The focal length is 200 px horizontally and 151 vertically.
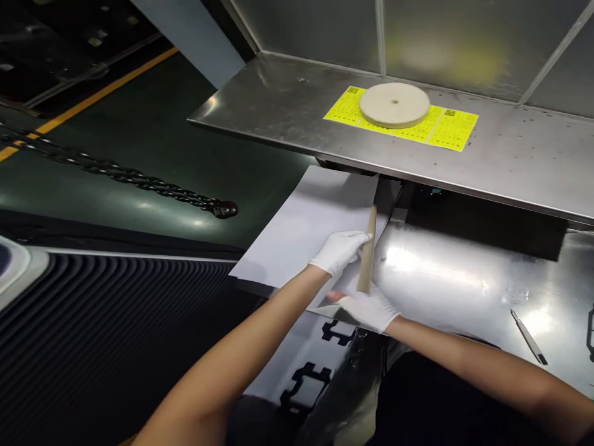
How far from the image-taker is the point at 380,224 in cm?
55.5

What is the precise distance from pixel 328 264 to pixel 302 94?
34.9 cm

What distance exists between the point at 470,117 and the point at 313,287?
41.9 centimetres

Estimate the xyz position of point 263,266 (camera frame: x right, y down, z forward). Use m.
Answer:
(-0.081, 0.159, 0.681)

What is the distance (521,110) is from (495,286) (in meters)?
0.565

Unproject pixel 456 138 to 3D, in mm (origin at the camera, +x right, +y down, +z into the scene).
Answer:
(191, -151, 208)

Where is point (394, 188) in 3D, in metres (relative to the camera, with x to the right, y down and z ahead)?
(0.278, -0.146, 0.595)

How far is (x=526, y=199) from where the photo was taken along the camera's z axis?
14.8 cm

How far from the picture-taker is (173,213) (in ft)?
7.449

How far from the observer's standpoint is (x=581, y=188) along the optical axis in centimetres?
11.8

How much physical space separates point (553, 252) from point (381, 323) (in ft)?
2.008

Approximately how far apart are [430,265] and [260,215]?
4.963 feet

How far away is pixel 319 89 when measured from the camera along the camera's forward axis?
327 millimetres

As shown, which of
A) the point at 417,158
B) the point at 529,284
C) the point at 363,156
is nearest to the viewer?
the point at 417,158

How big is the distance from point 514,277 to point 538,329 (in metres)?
0.184

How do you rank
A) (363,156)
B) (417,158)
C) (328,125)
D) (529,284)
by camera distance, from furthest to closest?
(529,284) → (328,125) → (363,156) → (417,158)

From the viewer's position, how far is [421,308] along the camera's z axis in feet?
1.574

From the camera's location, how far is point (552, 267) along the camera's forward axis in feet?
1.113

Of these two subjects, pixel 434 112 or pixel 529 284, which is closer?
pixel 434 112

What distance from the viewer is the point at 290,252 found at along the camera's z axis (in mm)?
661

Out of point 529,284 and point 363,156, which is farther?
point 529,284

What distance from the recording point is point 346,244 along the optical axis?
0.374 metres

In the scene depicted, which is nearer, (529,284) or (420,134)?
(420,134)
